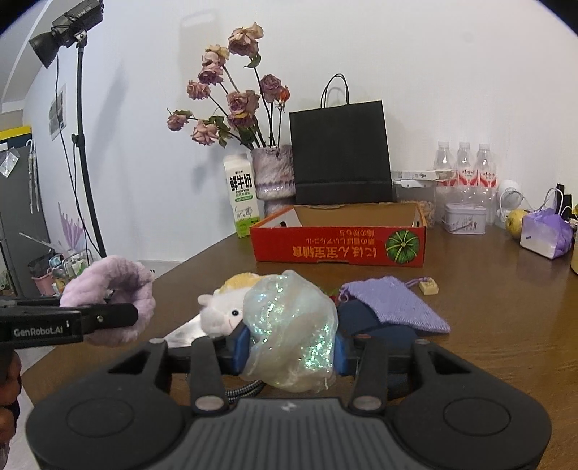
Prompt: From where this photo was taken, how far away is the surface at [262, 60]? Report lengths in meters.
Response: 0.684 meters

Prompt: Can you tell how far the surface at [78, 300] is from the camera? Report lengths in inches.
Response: 6.0 inches

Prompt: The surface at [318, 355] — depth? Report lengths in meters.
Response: 0.112 meters

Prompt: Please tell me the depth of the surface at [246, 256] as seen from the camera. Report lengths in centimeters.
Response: 58.8 centimeters

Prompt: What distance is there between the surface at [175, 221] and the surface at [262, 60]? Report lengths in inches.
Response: 28.4 inches

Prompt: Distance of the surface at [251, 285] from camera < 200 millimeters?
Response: no

